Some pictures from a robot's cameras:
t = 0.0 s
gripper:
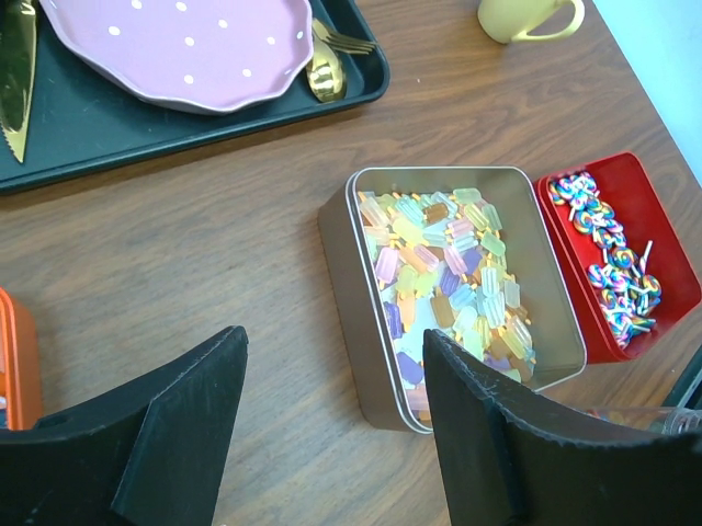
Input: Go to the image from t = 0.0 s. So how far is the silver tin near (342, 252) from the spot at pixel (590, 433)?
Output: around 248 mm
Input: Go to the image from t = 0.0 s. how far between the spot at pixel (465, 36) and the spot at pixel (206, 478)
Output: around 524 mm
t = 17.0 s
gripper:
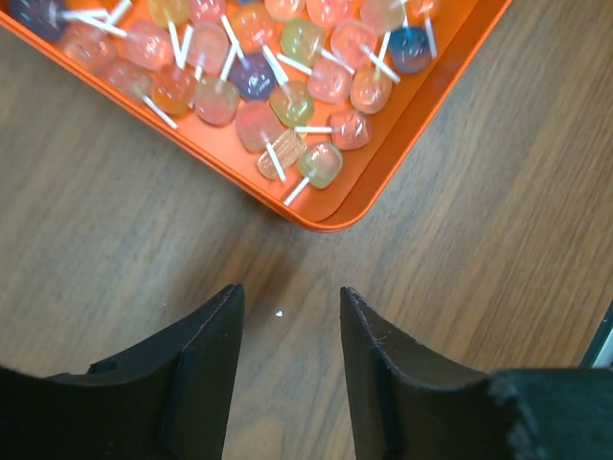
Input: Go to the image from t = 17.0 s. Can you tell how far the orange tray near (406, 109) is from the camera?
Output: around 198 mm
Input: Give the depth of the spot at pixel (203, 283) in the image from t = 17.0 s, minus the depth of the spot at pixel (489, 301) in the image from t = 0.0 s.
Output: -179 mm
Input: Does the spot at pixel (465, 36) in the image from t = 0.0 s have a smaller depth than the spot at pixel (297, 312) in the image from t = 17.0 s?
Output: no
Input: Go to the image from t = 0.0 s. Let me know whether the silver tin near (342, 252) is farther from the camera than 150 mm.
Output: yes
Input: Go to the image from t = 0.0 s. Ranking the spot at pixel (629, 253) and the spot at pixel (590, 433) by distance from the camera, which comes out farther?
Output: the spot at pixel (629, 253)
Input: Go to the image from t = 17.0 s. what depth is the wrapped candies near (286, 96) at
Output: around 188 mm
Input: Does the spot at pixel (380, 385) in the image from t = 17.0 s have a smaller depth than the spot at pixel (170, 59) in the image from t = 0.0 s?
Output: yes
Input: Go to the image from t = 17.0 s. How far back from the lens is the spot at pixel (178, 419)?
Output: around 73 mm
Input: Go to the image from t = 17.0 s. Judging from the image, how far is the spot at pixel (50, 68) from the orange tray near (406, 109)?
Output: around 177 mm
